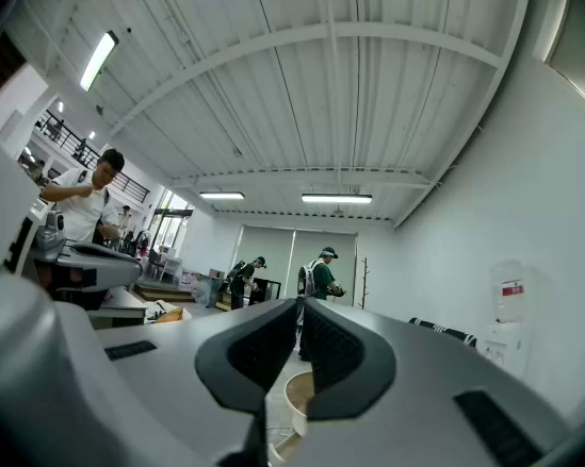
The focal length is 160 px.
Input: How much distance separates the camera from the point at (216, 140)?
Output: 2.15 metres
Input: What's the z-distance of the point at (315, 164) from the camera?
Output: 2.34 metres
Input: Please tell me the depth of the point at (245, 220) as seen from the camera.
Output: 4.82 metres
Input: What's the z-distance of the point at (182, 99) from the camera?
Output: 1.45 metres
